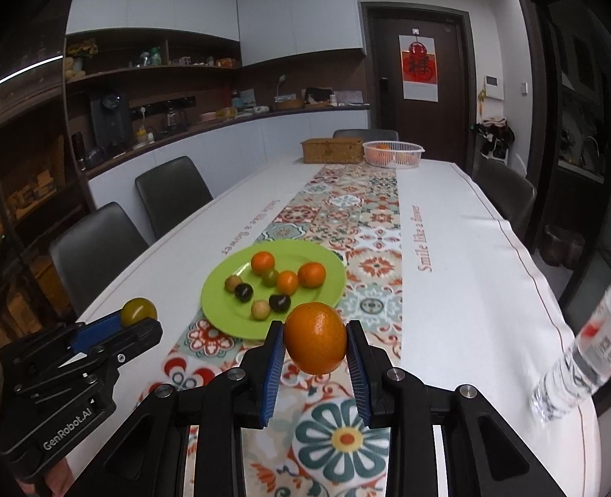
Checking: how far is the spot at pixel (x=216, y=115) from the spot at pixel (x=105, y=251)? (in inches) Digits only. 56.7
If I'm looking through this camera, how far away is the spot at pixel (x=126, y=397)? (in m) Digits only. 0.211
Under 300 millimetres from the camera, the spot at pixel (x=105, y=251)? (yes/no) No.
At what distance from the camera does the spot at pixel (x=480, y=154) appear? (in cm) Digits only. 162.7
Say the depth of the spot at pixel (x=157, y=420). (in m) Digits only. 0.047
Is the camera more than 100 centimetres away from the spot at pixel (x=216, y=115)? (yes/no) Yes.
